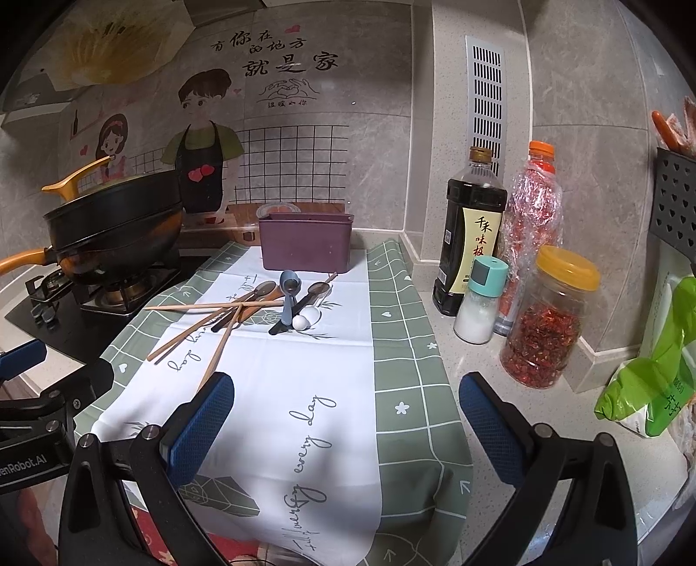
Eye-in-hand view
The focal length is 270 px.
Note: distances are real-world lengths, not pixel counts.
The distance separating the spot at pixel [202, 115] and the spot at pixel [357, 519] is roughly eighty-one centimetres.
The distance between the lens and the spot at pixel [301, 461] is nineteen centimetres.
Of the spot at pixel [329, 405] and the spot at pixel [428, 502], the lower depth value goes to the spot at pixel [428, 502].
